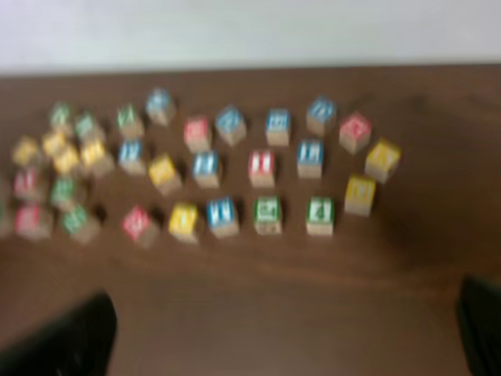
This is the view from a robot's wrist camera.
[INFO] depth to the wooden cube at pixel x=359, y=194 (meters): 0.39
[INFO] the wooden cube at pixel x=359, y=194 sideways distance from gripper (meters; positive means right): +0.09
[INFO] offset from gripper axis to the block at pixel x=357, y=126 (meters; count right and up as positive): [+0.10, -0.04]
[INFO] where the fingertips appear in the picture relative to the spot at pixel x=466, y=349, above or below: above
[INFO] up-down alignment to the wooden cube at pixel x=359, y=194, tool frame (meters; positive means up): -0.10
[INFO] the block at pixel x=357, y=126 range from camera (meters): 0.44
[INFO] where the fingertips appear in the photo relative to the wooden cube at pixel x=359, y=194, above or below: below
